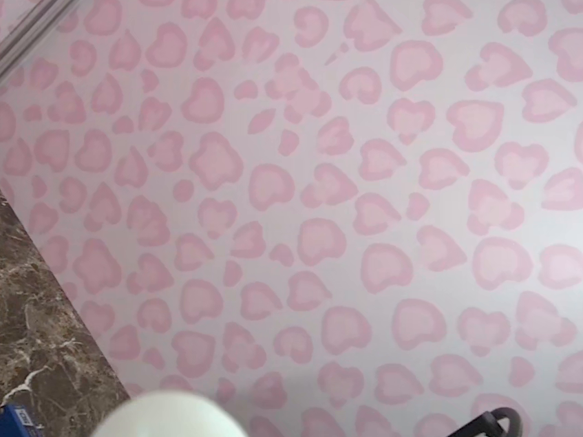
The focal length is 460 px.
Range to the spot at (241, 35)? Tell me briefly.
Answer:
The depth of the spot at (241, 35) is 748 millimetres.
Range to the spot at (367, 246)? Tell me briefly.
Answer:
The depth of the spot at (367, 246) is 747 millimetres.
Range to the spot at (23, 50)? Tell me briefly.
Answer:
The depth of the spot at (23, 50) is 719 millimetres.
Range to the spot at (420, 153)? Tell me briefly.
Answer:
The depth of the spot at (420, 153) is 751 millimetres.
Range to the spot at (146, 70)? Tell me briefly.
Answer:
The depth of the spot at (146, 70) is 743 millimetres.
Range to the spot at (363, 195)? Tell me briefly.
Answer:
The depth of the spot at (363, 195) is 749 millimetres.
